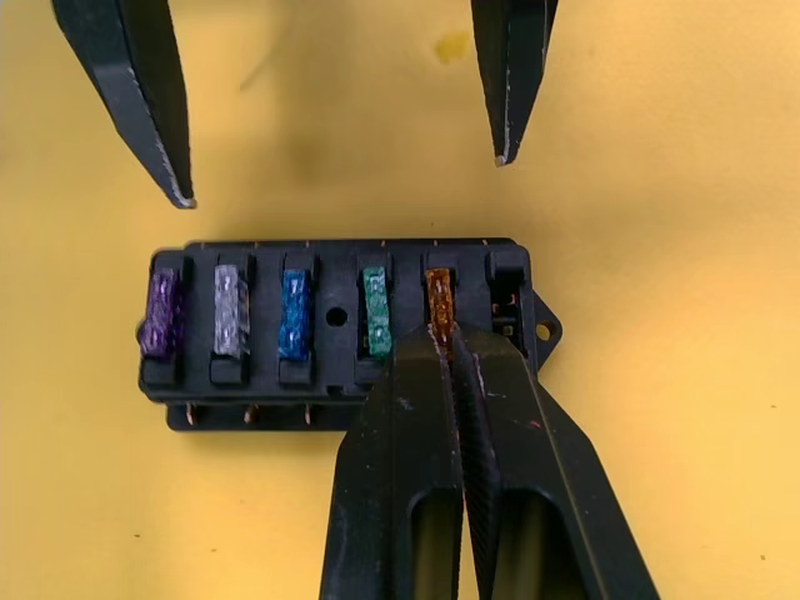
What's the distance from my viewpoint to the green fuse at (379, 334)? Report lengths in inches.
Somewhere near 4.2 inches.
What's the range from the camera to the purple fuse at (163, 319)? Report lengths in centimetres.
About 10.5 centimetres.
